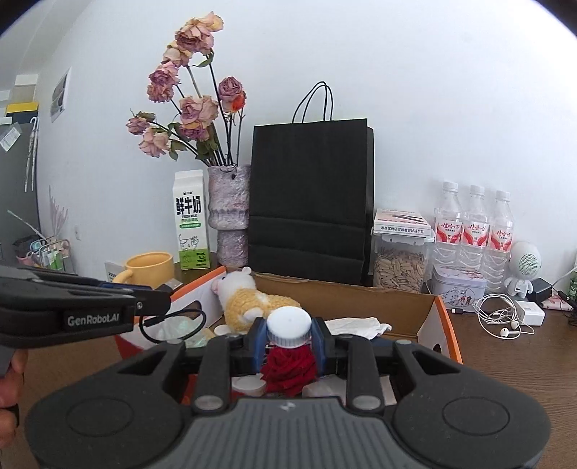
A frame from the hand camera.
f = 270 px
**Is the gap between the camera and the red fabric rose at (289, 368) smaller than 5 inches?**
no

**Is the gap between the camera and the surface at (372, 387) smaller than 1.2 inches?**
no

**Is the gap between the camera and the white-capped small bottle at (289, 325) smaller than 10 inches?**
yes

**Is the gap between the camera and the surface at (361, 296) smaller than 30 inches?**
yes

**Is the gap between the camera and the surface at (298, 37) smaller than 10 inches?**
no

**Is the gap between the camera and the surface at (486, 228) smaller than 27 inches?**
yes

